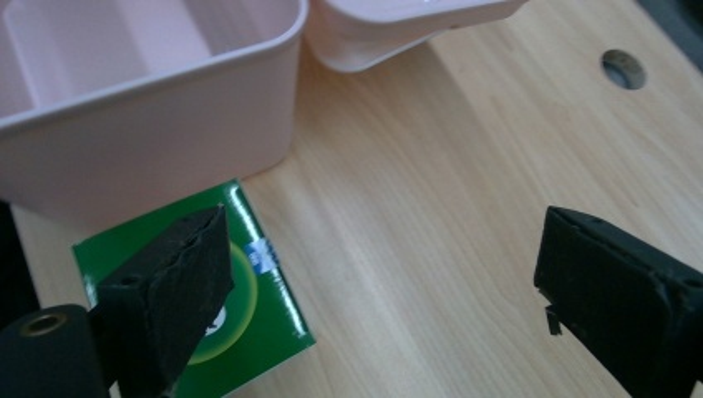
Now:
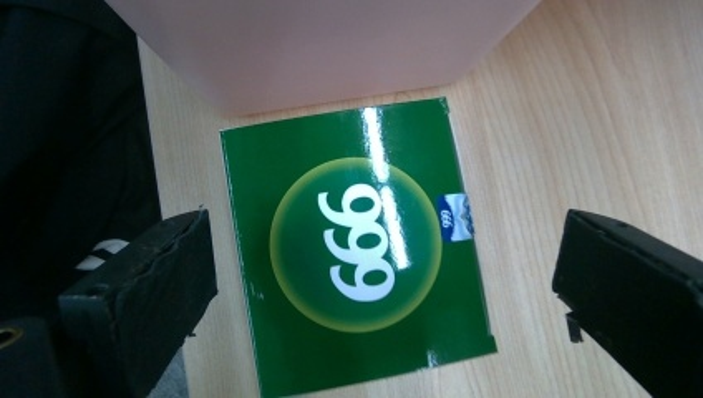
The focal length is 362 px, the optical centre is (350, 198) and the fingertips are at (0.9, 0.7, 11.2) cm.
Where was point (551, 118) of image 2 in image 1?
[363, 167]
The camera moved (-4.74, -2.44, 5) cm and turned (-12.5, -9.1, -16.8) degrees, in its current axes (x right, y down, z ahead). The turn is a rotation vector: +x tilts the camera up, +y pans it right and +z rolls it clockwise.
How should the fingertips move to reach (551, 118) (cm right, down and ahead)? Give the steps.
Match in image 1: (363, 167)
Lens distortion: small
Without the rotation = (363, 167) rotated by (12.5, 9.1, 16.8) degrees = (444, 98)
Shift in x = 444 − 551 = -107 px
Pixels from centre = 444 − 350 = 94 px
Depth = (focal length × move right − pixels from centre × move ahead) / shift = (362 × (-4.74) − 94 × 5) / (-107) = (-1715.88 − 470) / (-107) = -2185.88 / (-107) = 20.4 cm
Right of the camera = (x − centre x) × depth / focal length = (551 − 350) × 20.4 / 362 = 11.3 cm
Down from the camera = (y − centre y) × depth / focal length = (118 − 198) × 20.4 / 362 = -4.5 cm
From the fingertips = (right, down, depth) − fingertips = (11.3, -4.5, 20.4) − (0.9, 0.7, 11.2) = (10.4, -5.2, 9.2) cm
Between the fingers? no
